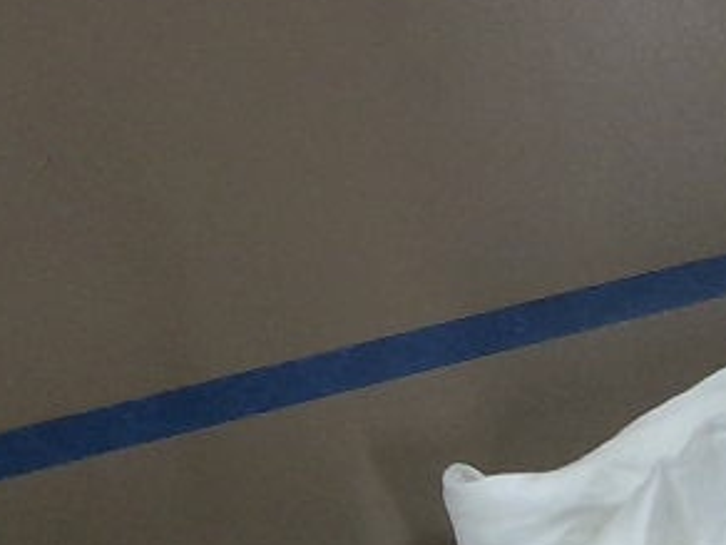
From where this photo was taken, how far away is the spot at (200, 476), in mm? Format: JSON
Answer: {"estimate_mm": 261}
Find the depth of the spot at (381, 369). I need it in mm. Format: JSON
Answer: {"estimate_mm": 267}
How far away does the spot at (140, 175) sit from the point where this was shot, in mm? Format: JSON
Answer: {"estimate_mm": 279}
